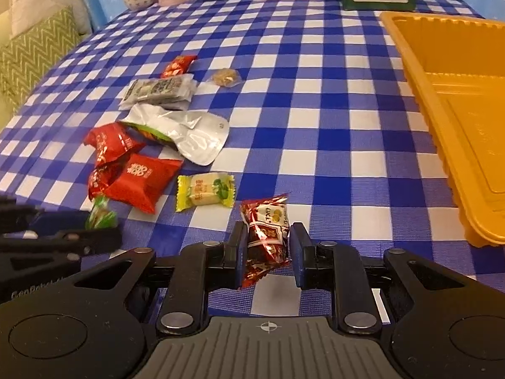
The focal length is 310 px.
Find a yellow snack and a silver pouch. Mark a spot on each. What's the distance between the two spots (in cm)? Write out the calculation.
Yellow snack: at (205, 192), depth ≈ 22.4 cm
Silver pouch: at (185, 133), depth ≈ 26.5 cm
Difference across the image ≈ 5.2 cm
Depth difference = 26.5 − 22.4 = 4.1 cm
Distance = √(difference across the image² + depth difference²) = √(5.2² + 4.1²) = 6.6 cm
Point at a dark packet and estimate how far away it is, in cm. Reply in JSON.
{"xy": [158, 89], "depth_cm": 32.0}
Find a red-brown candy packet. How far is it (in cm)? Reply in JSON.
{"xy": [265, 236], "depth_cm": 13.7}
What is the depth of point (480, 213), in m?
0.121
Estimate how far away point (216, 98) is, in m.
0.328
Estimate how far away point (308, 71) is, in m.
0.344
